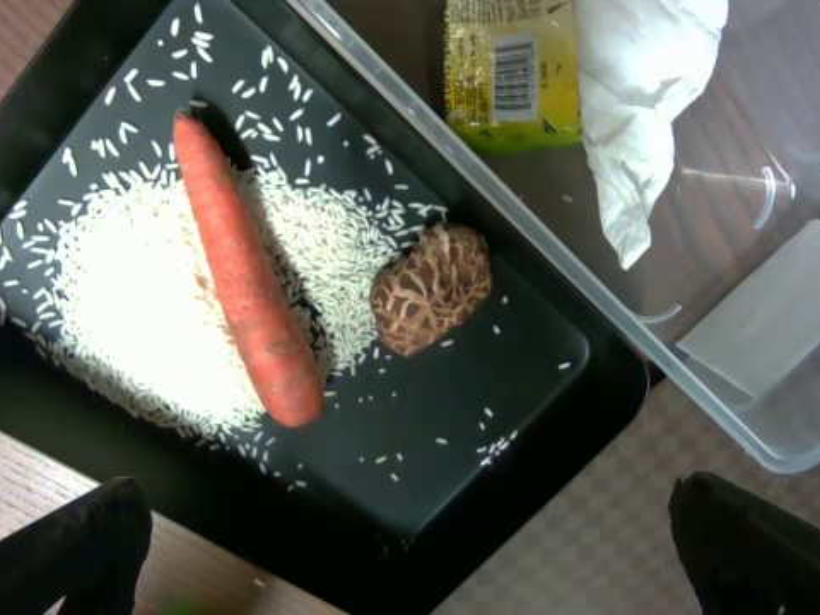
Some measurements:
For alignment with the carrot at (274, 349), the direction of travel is left.
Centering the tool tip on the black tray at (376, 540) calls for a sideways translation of 1.9 cm to the left.
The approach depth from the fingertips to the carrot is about 12.7 cm.
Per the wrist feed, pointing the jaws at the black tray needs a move down.
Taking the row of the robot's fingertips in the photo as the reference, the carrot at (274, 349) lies above it.
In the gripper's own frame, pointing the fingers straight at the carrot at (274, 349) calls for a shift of 5.6 cm to the left and 4.4 cm down.
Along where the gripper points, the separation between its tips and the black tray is 15.0 cm.
